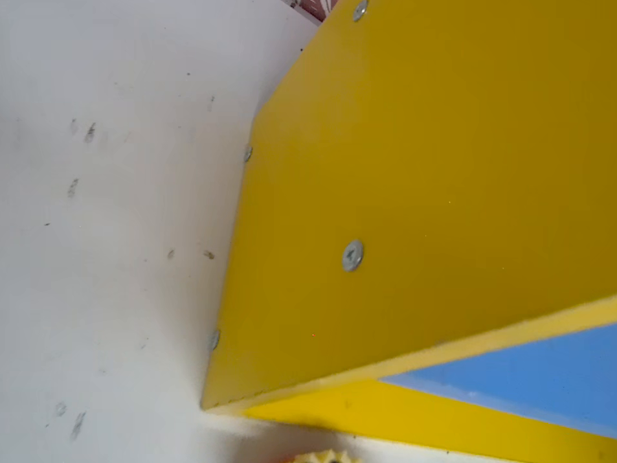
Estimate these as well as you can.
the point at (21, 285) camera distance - 21.9 centimeters.
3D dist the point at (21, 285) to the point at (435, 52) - 21.4 centimeters.
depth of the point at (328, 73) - 22.6 centimeters.
